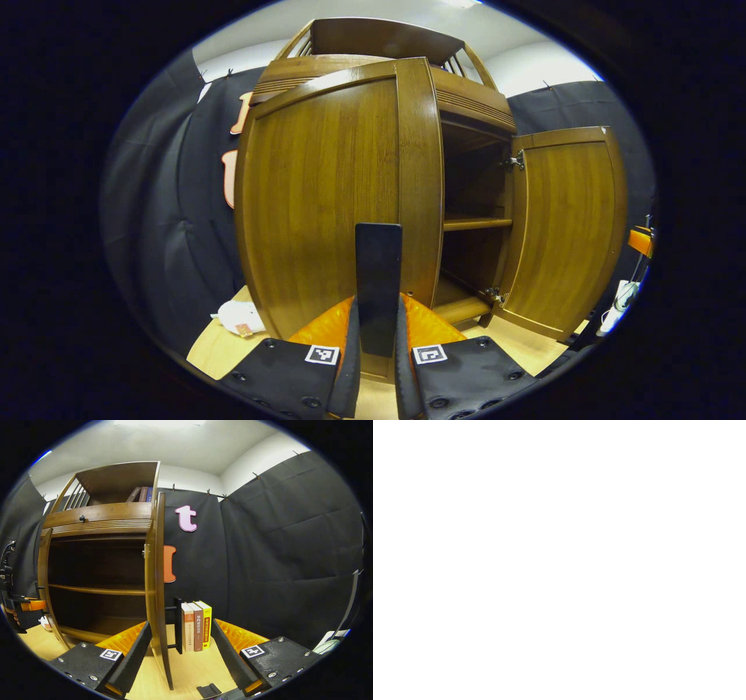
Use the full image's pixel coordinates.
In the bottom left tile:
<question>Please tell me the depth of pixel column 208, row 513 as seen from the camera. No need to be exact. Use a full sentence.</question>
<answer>From the viewpoint of this photo, pixel column 208, row 513 is 1.24 metres away.</answer>
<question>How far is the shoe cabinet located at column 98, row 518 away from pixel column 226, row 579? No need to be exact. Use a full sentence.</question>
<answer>The real-world distance between the shoe cabinet located at column 98, row 518 and pixel column 226, row 579 is approximately 1.12 metres.</answer>
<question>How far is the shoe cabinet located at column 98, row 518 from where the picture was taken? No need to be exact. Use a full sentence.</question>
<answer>From where the picture was taken, the shoe cabinet located at column 98, row 518 is about 0.38 metres away.</answer>
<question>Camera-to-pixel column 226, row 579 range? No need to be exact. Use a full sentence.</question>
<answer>The range from the camera to pixel column 226, row 579 is 1.15 metres.</answer>
